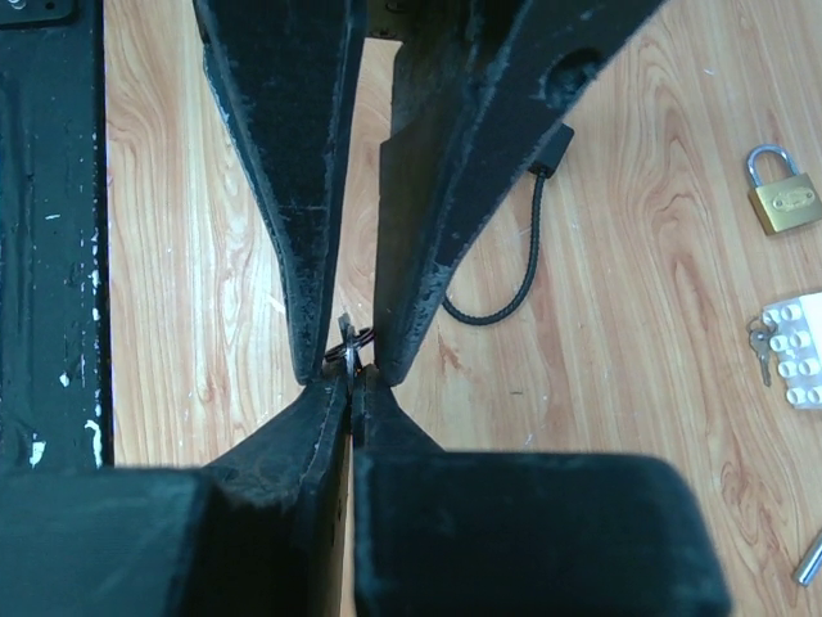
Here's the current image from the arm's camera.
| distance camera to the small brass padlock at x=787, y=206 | 13 inches. |
